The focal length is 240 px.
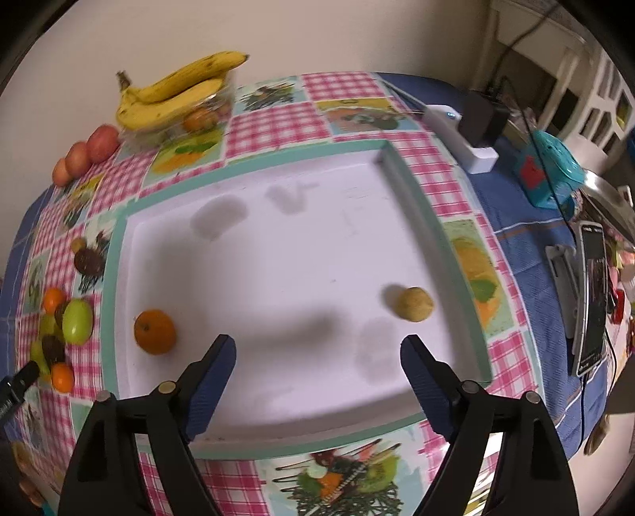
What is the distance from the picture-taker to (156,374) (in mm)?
157

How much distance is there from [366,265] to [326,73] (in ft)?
1.282

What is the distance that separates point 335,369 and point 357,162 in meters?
0.191

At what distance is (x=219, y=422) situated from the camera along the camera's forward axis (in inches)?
5.71

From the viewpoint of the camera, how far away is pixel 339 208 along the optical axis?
208 millimetres

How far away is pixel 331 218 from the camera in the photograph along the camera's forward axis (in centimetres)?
20.4

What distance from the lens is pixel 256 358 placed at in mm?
163

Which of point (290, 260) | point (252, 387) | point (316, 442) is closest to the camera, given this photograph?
point (316, 442)

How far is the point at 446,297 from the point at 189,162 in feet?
1.011

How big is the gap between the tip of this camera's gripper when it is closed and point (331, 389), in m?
0.051

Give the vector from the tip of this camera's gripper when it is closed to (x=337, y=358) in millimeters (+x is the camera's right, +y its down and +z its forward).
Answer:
(14, 23, 32)

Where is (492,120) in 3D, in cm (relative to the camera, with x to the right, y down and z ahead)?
(18.7, -16.2, 16.9)

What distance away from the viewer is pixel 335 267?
7.36 inches

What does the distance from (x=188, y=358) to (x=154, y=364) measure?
0.037 m

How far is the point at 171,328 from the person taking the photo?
156mm

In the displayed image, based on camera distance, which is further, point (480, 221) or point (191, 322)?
point (480, 221)

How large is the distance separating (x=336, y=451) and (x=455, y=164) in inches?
11.83

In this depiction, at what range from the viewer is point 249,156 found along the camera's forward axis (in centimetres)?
23.6

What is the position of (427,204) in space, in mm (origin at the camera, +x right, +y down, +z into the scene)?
(89, -55, 176)

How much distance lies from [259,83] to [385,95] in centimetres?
22.5

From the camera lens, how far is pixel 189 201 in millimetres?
217

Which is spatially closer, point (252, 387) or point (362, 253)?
point (252, 387)

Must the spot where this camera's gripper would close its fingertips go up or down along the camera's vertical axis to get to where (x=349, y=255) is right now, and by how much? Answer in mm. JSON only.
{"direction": "up", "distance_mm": 50}

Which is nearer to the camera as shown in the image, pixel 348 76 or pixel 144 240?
pixel 144 240

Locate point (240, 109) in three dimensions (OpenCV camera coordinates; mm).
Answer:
(-117, -253, 302)

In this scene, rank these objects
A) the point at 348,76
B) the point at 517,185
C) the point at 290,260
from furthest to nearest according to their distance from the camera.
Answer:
the point at 348,76 → the point at 517,185 → the point at 290,260

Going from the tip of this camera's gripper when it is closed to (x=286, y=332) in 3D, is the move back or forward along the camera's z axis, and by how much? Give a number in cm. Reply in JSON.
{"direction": "forward", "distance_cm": 4.0}
